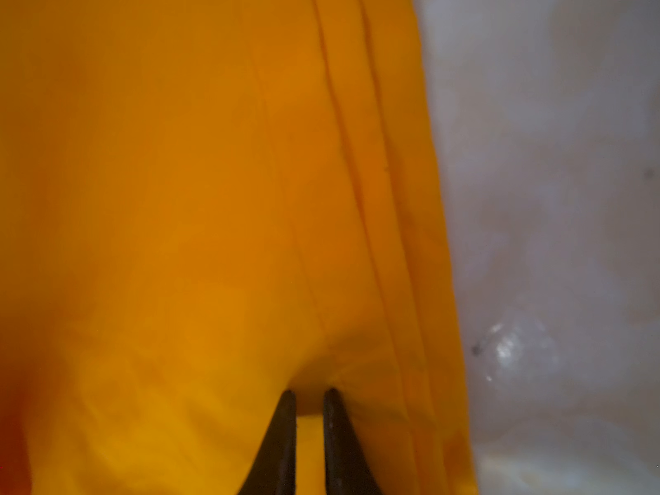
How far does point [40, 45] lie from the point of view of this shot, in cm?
8.7 cm.

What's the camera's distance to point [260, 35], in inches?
2.9 in.

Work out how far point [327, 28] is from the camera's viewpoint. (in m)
0.071 m.

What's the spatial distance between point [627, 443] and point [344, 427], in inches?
2.9 in.

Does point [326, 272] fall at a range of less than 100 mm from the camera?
Yes.

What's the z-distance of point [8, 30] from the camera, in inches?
3.4 in.

